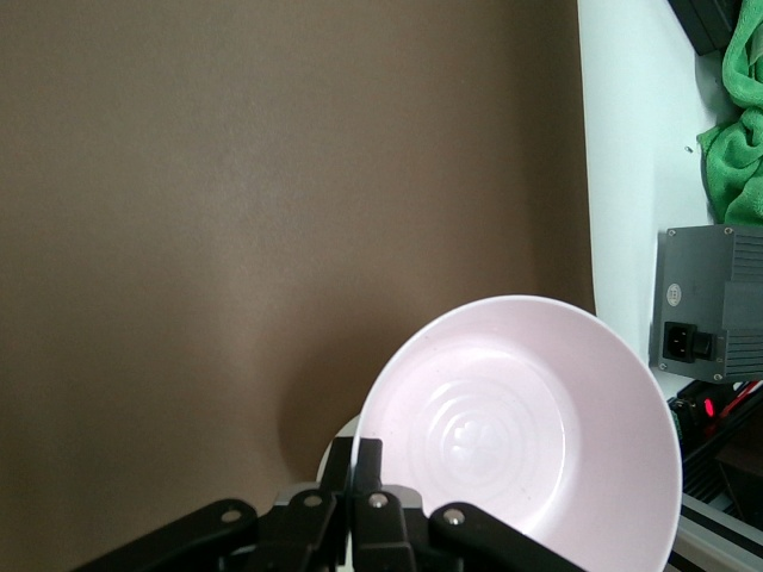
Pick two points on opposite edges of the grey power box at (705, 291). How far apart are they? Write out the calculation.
Real size ~ 11.8 cm
Edges: (705, 225), (705, 380)
Size in the image = 380 - 225 = 155 px
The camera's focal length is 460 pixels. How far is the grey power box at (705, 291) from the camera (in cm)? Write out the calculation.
Depth = focal length * real size / size in the image = 460 * 11.8 / 155 = 35.0 cm
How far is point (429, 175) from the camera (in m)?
0.289
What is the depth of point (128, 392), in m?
0.238
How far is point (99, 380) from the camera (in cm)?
23.3
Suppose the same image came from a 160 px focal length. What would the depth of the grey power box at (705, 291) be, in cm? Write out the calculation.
Depth = focal length * real size / size in the image = 160 * 11.8 / 155 = 12.2 cm
